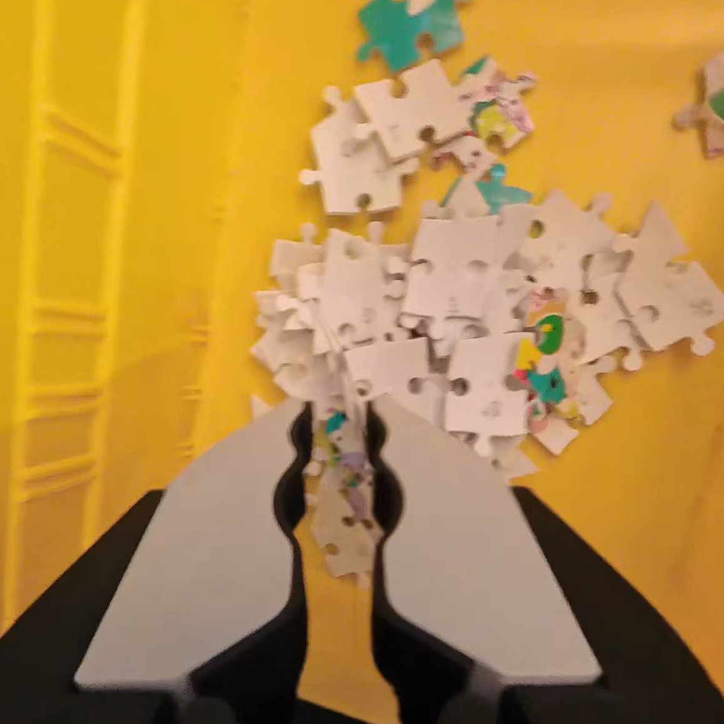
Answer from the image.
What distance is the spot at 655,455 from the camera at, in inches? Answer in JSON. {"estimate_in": 6.5}
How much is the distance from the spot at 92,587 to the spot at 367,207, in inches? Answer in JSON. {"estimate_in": 5.9}
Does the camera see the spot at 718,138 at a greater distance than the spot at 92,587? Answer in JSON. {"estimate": true}
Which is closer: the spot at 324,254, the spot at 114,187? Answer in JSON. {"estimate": "spot at 114,187"}
